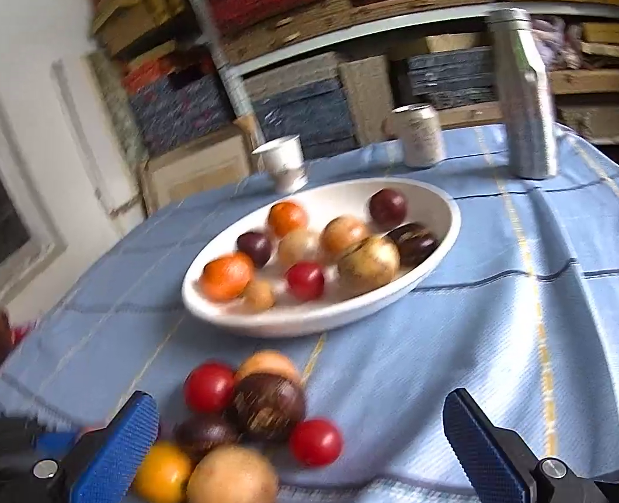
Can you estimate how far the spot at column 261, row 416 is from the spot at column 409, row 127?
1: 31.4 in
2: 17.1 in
2
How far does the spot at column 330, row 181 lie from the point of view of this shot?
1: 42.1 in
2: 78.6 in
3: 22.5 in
3
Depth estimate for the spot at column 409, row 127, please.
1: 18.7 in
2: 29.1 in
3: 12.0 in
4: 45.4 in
1
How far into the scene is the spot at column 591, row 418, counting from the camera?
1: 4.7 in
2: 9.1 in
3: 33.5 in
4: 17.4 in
1
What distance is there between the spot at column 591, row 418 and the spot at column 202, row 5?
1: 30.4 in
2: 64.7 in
2
